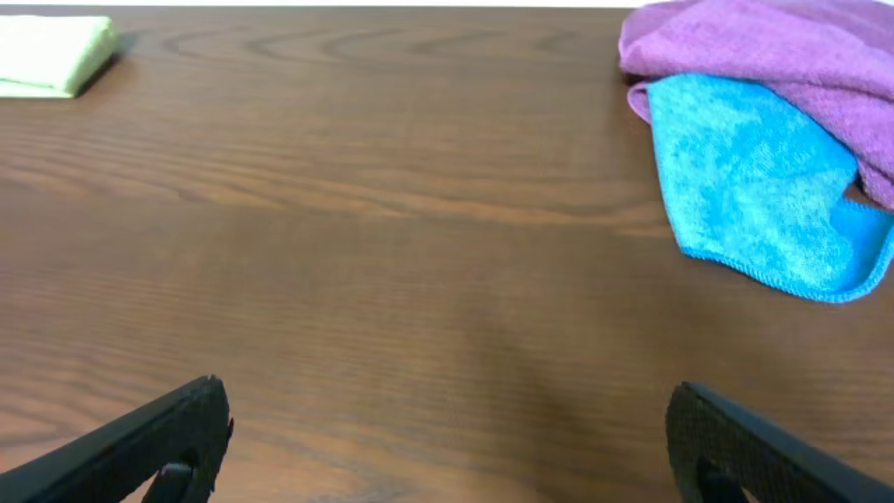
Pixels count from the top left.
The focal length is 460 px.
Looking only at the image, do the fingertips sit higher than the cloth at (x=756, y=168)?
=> No.
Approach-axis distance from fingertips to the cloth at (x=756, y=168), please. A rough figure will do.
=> Around 0.25 meters forward.
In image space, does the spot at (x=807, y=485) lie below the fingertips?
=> Yes.
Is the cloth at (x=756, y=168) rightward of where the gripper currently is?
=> Yes.
